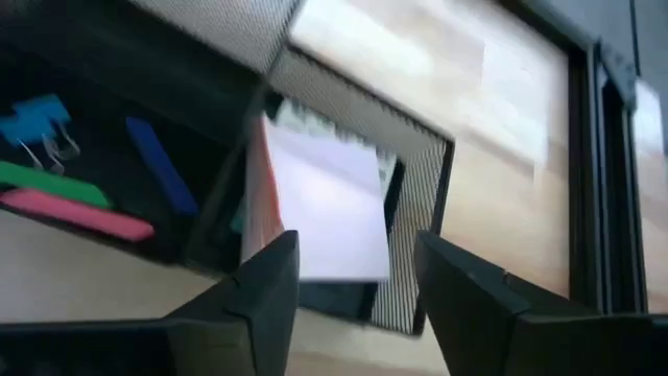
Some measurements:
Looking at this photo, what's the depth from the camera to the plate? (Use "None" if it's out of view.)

None

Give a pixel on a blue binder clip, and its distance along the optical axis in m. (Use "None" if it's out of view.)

(43, 119), 0.142 metres

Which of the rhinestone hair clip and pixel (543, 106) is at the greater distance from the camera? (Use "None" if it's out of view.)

None

